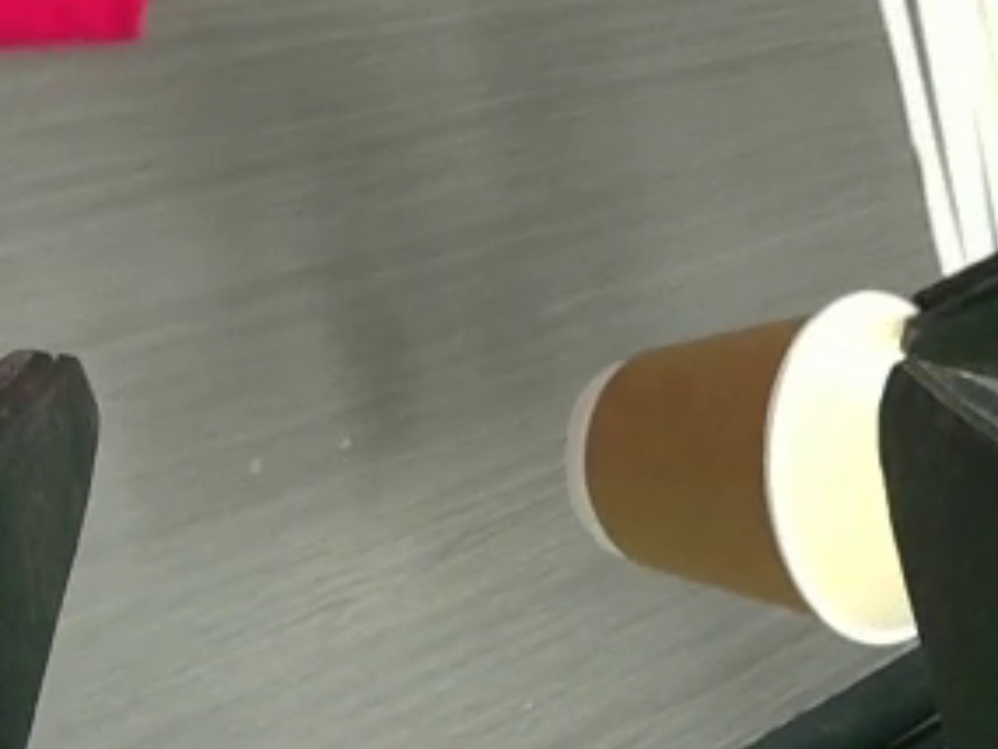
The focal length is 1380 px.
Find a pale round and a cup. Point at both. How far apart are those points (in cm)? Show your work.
Pale round: at (828, 470), depth ≈ 34.0 cm
Cup: at (726, 467), depth ≈ 34.2 cm
Gap across the image ≈ 2.5 cm
Depth gap = 34.2 − 34.0 = 0.2 cm
Straight-line distance = √(gap across the image² + depth gap²) = √(2.5² + 0.2²) = 2.5 cm
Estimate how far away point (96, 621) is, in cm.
42.5
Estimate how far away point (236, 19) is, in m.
0.476
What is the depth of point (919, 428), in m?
0.136
